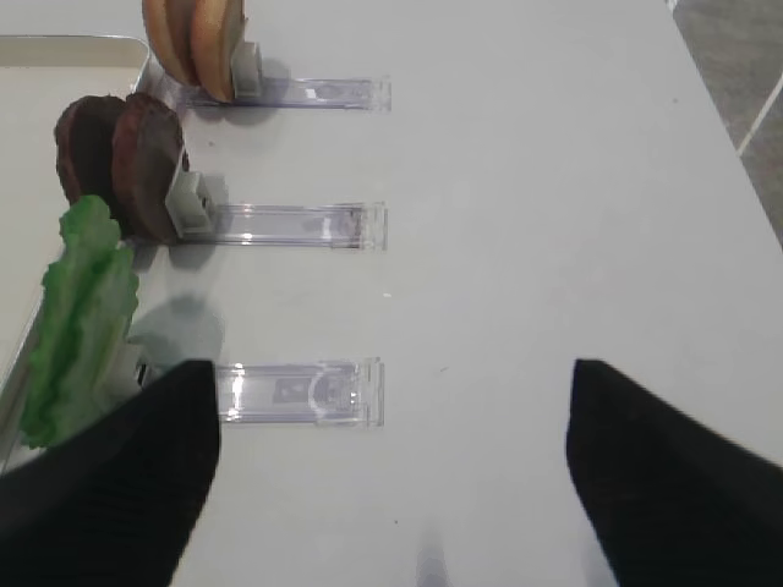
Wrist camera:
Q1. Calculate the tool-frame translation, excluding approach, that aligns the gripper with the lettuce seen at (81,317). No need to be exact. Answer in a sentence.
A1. The gripper should go 132 mm to the left and 43 mm down.

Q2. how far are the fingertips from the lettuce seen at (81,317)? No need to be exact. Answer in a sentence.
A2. I'd put it at 189 mm.

